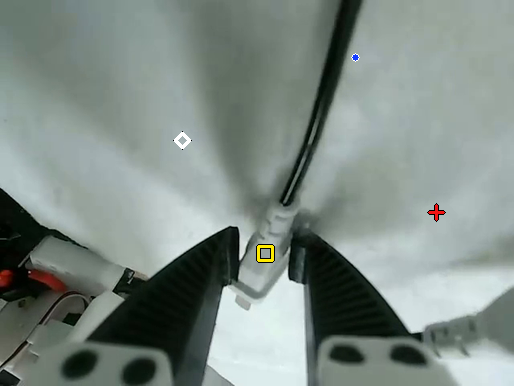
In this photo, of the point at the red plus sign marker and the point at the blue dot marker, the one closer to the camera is the point at the blue dot marker.
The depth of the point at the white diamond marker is 12.3 centimetres.
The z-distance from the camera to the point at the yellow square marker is 12.8 centimetres.
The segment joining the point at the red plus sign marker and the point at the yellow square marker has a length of 5.6 centimetres.
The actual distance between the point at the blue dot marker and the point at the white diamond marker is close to 6.5 centimetres.
